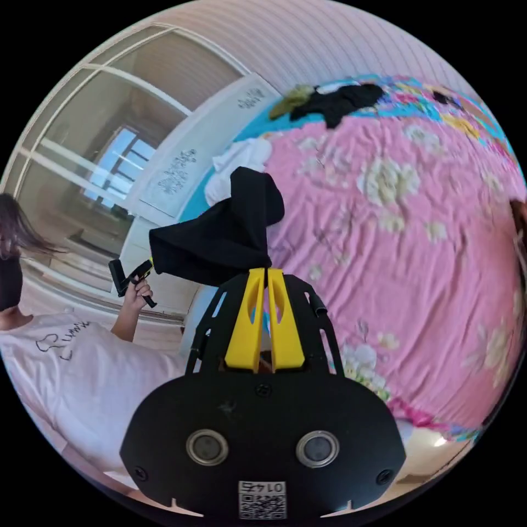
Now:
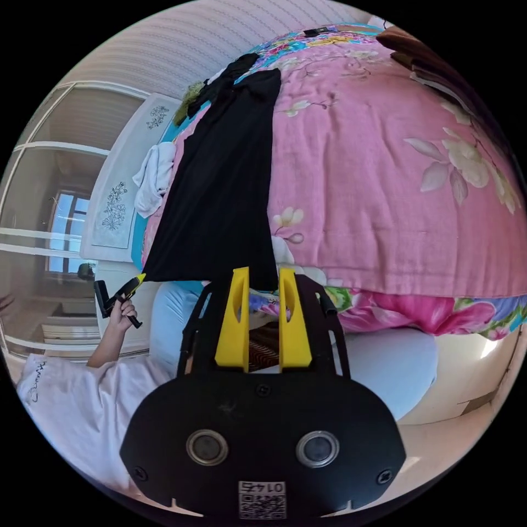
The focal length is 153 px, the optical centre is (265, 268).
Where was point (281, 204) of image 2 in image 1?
[389, 328]
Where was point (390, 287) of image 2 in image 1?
[411, 404]
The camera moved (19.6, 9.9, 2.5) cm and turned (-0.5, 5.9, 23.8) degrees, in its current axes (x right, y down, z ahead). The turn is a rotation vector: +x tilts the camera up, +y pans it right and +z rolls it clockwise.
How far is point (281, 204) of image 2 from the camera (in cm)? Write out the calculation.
In image 1: (389, 328)
Lens distortion: too large to triangulate
Depth by eye ≈ 20.1 cm
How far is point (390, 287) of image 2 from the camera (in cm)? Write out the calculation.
In image 1: (411, 404)
Lens distortion: too large to triangulate
Depth by eye ≈ 12.7 cm
